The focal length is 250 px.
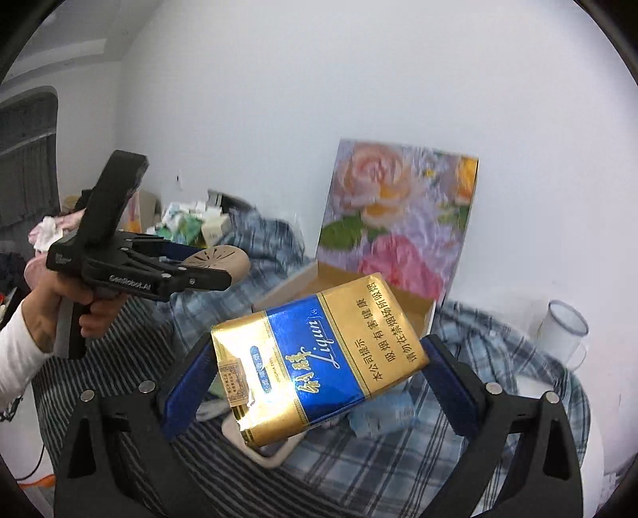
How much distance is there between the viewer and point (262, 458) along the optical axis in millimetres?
182

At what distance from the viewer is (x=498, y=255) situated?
0.387m

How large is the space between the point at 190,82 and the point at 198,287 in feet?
3.342

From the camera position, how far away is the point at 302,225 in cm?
64.4

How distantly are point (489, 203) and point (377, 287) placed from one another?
0.407 metres

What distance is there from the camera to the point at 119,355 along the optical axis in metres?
0.268

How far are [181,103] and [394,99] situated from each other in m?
0.924

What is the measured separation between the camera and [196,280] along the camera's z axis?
7.36 inches

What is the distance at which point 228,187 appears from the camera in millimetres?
764

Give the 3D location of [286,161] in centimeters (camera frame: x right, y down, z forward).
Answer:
(-8.4, -27.5, 59.5)

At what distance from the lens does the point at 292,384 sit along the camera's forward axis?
0.084 metres

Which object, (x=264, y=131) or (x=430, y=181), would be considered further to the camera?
(x=264, y=131)

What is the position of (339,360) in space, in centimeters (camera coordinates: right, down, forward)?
(0.8, 3.7, 9.1)

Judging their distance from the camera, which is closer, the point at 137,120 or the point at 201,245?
the point at 201,245

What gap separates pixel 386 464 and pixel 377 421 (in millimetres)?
55

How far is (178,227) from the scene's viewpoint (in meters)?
0.496

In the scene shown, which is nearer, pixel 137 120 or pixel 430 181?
pixel 430 181

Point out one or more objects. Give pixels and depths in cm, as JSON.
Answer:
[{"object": "gold-and-blue packet", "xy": [319, 359], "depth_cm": 9.1}]
